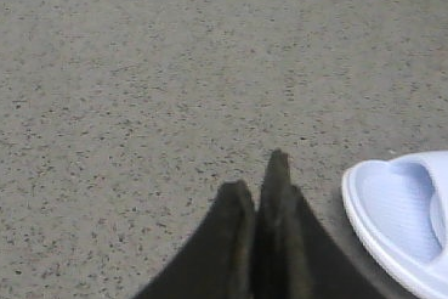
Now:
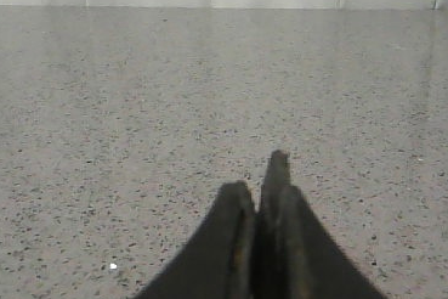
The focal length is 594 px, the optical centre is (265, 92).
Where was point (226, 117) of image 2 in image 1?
[50, 234]
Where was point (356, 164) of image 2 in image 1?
out of view
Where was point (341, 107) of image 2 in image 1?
[194, 198]
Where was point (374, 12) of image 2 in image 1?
out of view
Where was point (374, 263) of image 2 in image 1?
out of view
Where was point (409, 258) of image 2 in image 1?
out of view
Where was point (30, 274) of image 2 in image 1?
out of view
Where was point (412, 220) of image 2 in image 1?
out of view
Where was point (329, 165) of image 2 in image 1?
out of view
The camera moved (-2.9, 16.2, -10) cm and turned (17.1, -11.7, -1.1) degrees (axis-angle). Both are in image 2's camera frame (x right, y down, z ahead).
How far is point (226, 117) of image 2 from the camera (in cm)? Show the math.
In image 1: (50, 234)
Lens distortion: small
Without the rotation = (50, 234) rotated by (-17.1, 11.7, 1.1) degrees = (158, 425)
Parallax in y = 425 - 117 = 308 px
Pixels from centre = 425 - 92 = 333 px
Depth = (focal length * move down - pixels from centre * move ahead) / parallax = (594 * 16.2 - 333 * (-10)) / 308 = (9622.8 - (-3330)) / 308 = 12952.8 / 308 = 42.1 cm
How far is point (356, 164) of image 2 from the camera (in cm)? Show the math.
In image 1: out of view, so can't triangulate
Depth ≈ 35.4 cm
